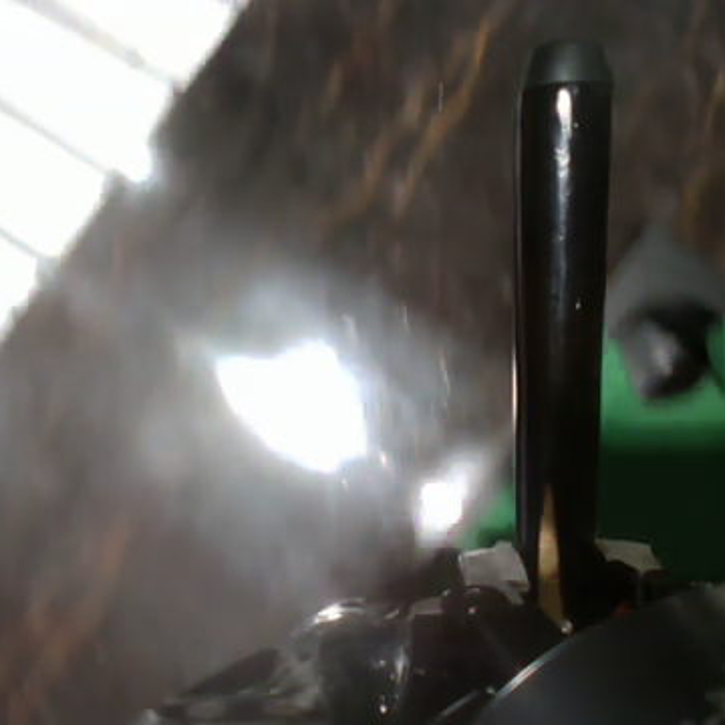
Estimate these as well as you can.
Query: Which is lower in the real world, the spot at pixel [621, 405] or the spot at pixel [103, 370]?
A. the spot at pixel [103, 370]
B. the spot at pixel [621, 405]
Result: A
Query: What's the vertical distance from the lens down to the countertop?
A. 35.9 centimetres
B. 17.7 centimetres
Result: A
